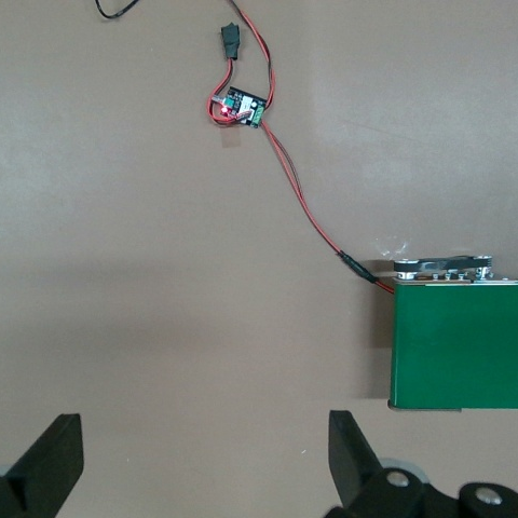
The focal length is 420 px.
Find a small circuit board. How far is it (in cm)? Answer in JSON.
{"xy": [242, 105], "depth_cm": 50.6}
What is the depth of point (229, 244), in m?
0.54
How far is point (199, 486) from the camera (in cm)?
59.7
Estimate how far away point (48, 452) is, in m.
0.12
